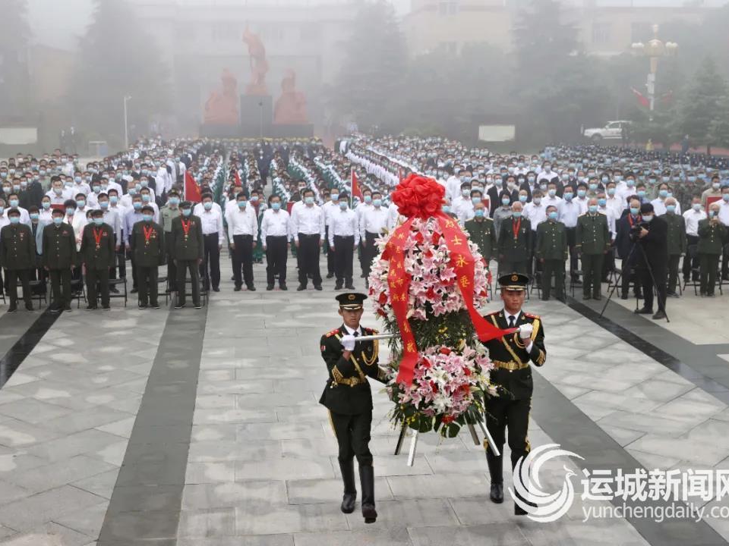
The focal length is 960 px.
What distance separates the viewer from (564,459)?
811 centimetres

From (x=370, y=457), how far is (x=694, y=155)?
3345 centimetres

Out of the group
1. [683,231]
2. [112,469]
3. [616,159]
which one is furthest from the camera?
[616,159]

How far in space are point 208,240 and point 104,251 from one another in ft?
6.36

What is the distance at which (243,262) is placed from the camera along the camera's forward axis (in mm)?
16022

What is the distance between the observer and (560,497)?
7253mm

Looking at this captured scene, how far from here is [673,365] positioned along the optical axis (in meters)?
11.2

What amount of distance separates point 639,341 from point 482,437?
4522 millimetres

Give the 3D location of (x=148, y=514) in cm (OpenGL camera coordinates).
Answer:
(-158, -176, -700)

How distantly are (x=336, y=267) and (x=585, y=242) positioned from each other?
405cm

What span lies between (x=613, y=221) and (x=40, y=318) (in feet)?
31.4

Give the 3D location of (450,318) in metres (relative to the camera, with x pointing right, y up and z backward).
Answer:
(0.59, -0.31, -6.57)

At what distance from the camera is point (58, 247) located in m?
14.1

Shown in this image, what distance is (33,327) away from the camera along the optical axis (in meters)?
13.2

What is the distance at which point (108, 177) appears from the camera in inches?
828

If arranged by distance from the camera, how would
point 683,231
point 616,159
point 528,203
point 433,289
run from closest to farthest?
point 433,289 < point 683,231 < point 528,203 < point 616,159

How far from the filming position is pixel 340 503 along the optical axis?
23.6 ft

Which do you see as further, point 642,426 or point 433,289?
point 642,426

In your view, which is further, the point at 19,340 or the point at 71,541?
the point at 19,340

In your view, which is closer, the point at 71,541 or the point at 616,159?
the point at 71,541

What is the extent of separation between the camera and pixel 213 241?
51.2 ft

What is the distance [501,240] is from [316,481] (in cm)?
824

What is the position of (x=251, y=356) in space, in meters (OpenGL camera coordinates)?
(-1.36, -1.01, -11.60)
